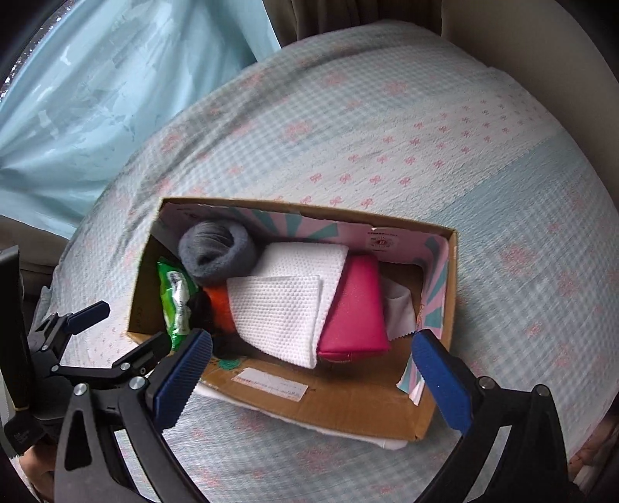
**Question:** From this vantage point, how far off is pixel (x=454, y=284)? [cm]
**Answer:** 15

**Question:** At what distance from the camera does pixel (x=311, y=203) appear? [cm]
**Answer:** 31

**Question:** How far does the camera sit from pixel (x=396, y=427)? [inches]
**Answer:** 6

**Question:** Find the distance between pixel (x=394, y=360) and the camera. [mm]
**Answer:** 231

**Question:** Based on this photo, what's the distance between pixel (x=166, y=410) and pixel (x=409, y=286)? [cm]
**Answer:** 25

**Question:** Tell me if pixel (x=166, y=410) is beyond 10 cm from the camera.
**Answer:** No.

